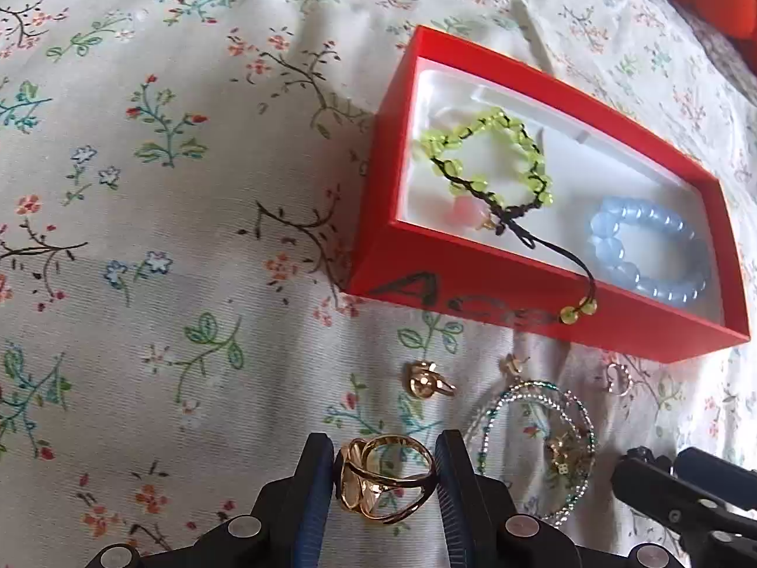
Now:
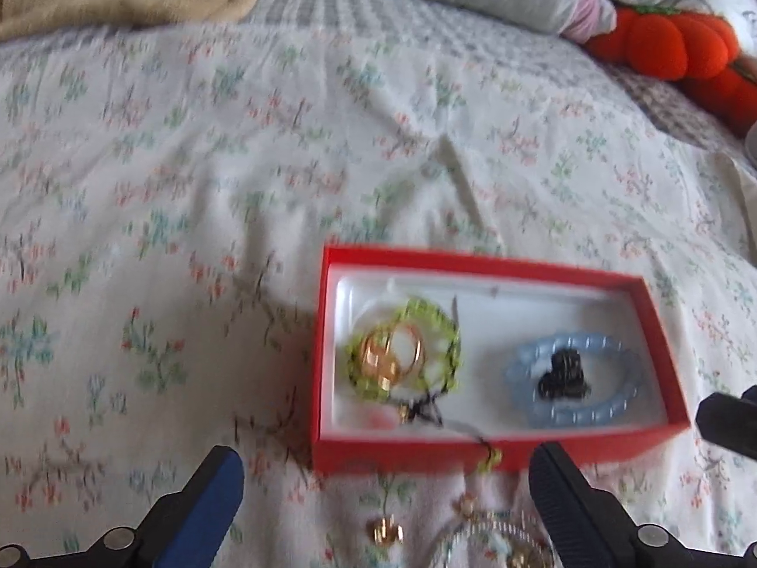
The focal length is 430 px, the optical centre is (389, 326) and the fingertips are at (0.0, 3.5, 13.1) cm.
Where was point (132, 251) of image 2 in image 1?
[160, 18]
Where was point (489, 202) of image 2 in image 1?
[562, 66]
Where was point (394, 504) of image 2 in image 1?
[437, 349]
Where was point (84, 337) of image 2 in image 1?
[82, 102]
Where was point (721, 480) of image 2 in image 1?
[734, 416]
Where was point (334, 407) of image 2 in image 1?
[406, 200]
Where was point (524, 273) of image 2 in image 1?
[616, 128]
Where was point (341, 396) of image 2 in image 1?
[414, 189]
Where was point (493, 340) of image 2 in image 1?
[579, 184]
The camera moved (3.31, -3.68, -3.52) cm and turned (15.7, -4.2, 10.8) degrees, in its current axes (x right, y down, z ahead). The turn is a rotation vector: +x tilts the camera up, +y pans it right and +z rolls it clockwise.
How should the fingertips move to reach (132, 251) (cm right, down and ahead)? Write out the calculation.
In image 1: (160, 18)
Lens distortion: too large to triangulate
Estimated depth ~ 22.5 cm
Right of the camera ~ -15.6 cm
Down from the camera ~ -4.6 cm
From the fingertips = (right, down, depth) - fingertips = (-15.6, -4.6, 22.5) - (0.0, 3.5, 13.1) = (-15.6, -8.1, 9.4) cm
Between the fingers? no
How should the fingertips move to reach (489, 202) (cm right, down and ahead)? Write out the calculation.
In image 1: (562, 66)
Lens distortion: too large to triangulate
Estimated depth ~ 31.0 cm
Right of the camera ~ 7.6 cm
Down from the camera ~ -9.4 cm
From the fingertips = (right, down, depth) - fingertips = (7.6, -9.4, 31.0) - (0.0, 3.5, 13.1) = (7.6, -12.9, 17.9) cm
Between the fingers? no
